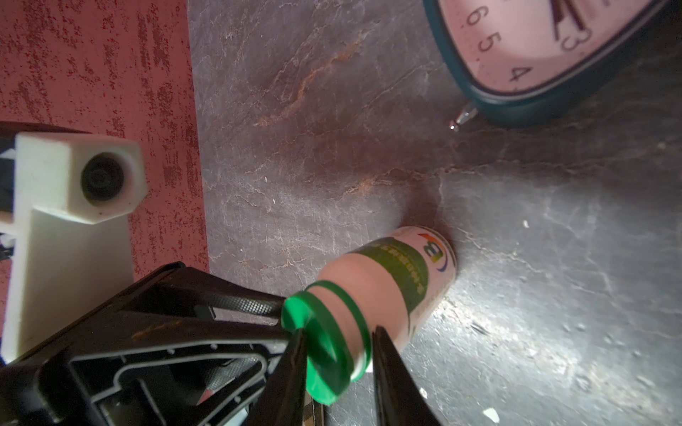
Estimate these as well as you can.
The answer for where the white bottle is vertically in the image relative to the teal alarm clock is down.
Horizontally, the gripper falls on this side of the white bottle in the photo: left
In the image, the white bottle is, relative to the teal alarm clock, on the left.
